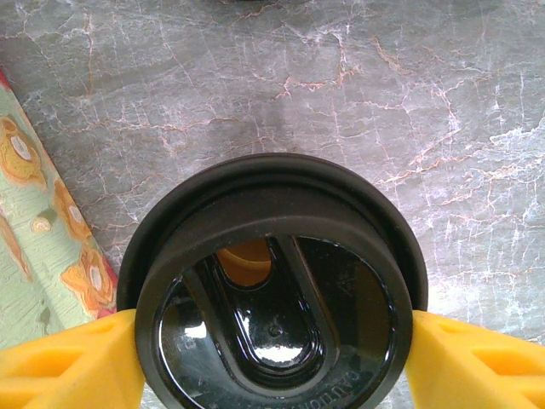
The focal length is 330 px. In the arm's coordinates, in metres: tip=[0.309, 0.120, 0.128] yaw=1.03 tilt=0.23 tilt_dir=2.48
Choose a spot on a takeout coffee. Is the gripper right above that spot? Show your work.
Takeout coffee: at (272, 273)
Spot straight below the gripper: (277, 327)
Gap right in the picture ≈ -0.001 m
Gap up in the picture ≈ 0.017 m
Picture right, in the arm's axes = (cos(yaw), sin(yaw)) = (cos(1.03), sin(1.03)) = (0.515, 0.857)
Picture up, in the arm's axes = (-sin(yaw), cos(yaw)) = (-0.857, 0.515)
Move = gap right · picture right + gap up · picture up = -0.001 · (0.515, 0.857) + 0.017 · (-0.857, 0.515) = (-0.015, 0.008) m
Goal = tip + move = (0.309, 0.120) + (-0.015, 0.008) = (0.294, 0.128) m
Length of the move = √((-0.015)² + 0.008²) = 0.017 m
Lined up (within 0.02 m)? 0.017 < 0.02, so yes
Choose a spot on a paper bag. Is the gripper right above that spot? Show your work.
Paper bag: at (34, 230)
Spot straight below the gripper: (277, 327)
Gap right in the picture ≈ -0.111 m
Gap up in the picture ≈ 0.008 m
Picture right, in the arm's axes = (cos(yaw), sin(yaw)) = (cos(1.03), sin(1.03)) = (0.515, 0.857)
Picture up, in the arm's axes = (-sin(yaw), cos(yaw)) = (-0.857, 0.515)
Move = gap right · picture right + gap up · picture up = -0.111 · (0.515, 0.857) + 0.008 · (-0.857, 0.515) = (-0.064, -0.091) m
Goal = tip + move = (0.309, 0.120) + (-0.064, -0.091) = (0.245, 0.029) m
Length of the move = √((-0.064)² + (-0.091)²) = 0.111 m
Lined up (within 0.02 m)? 0.111 ≥ 0.02, so no
